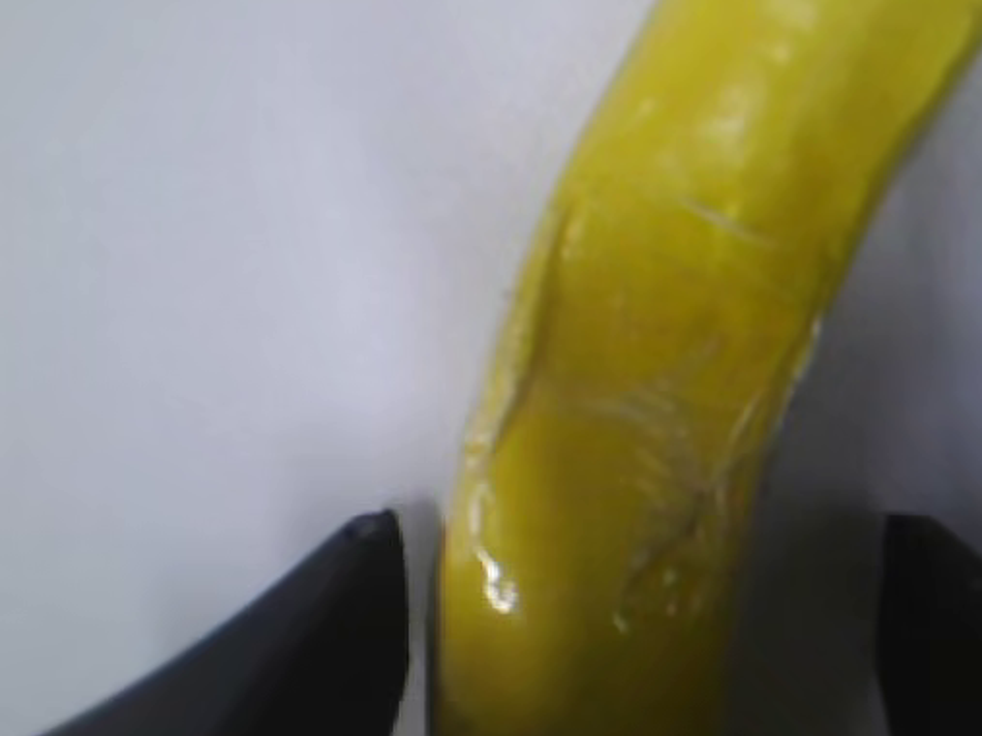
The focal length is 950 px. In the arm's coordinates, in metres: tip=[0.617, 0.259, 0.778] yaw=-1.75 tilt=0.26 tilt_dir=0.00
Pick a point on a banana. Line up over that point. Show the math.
Banana: at (678, 399)
Where the gripper would land: (642, 590)
Offset right in the image ~ 0.004 m
Offset up in the image ~ 0.028 m
Image right, in the arm's axes = (cos(yaw), sin(yaw)) = (cos(-1.75), sin(-1.75)) = (-0.178, -0.984)
Image up, in the arm's axes = (-sin(yaw), cos(yaw)) = (0.984, -0.178)
Move = offset right * image right + offset up * image up = 0.004 * (-0.178, -0.984) + 0.028 * (0.984, -0.178) = (0.027, -0.009) m
Target = tip + move = (0.617, 0.259) + (0.027, -0.009) = (0.644, 0.250) m
Distance to move = sqrt(0.027**2 + (-0.009)**2) = 0.028 m
Lined up to begin with (within 0.02 m)? 0.028 >= 0.02, so no
